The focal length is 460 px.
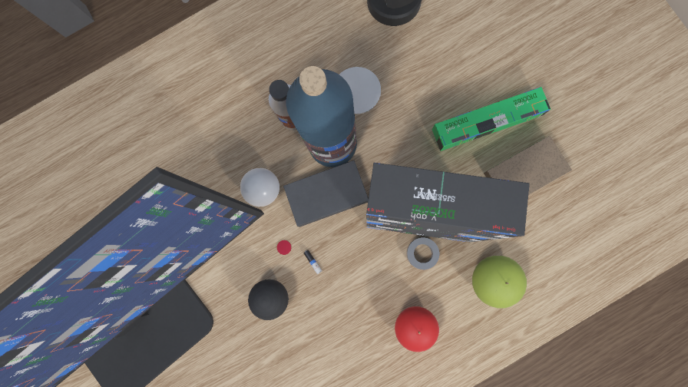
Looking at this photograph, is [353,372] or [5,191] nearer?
[353,372]

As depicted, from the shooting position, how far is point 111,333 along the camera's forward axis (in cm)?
68.4

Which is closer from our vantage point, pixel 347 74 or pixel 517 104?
pixel 517 104

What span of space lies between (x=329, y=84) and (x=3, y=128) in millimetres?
698

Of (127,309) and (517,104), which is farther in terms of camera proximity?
(517,104)

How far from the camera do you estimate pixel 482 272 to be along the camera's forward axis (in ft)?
2.408

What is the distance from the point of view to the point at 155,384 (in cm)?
79.7

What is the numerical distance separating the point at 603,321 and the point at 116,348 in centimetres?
137.3

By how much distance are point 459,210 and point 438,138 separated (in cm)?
30.5

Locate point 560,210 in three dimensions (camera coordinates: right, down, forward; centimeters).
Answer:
(37.4, 3.0, 80.1)

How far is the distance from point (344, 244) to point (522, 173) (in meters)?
0.327

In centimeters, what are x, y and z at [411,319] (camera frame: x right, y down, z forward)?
(10.6, 19.9, 73.1)

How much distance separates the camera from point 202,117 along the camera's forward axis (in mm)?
855

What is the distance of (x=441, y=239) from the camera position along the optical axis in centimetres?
80.5

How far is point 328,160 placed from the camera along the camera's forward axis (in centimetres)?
76.7

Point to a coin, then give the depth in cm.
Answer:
[284, 247], 81.5 cm

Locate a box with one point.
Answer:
[533, 166]

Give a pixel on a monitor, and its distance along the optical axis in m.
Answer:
(120, 288), 0.534 m

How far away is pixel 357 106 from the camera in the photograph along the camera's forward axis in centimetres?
83.9

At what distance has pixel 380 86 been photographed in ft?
2.761
